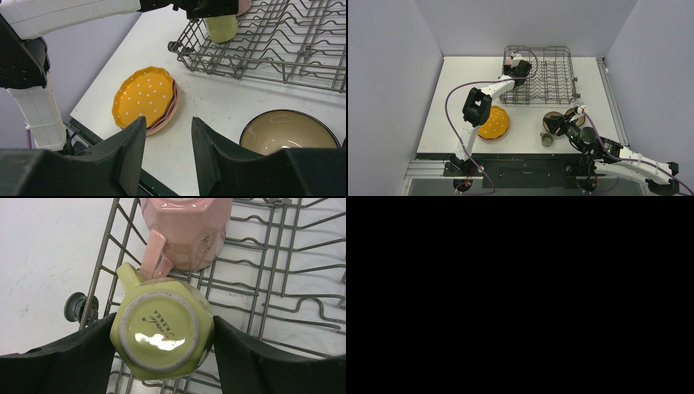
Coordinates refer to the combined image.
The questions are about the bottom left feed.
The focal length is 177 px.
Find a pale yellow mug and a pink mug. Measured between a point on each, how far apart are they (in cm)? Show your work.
Pale yellow mug: pixel (161, 339), depth: about 10.2 cm
Pink mug: pixel (185, 231), depth: about 12.8 cm
Offset across the image: about 7.4 cm
Depth offset = 12.8 - 10.2 = 2.6 cm
Straight-line distance = sqrt(offset across the image^2 + depth offset^2) = sqrt(7.4^2 + 2.6^2) = 7.8 cm
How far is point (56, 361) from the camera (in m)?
0.064
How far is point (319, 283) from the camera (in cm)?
20.8
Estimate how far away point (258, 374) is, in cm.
6.1
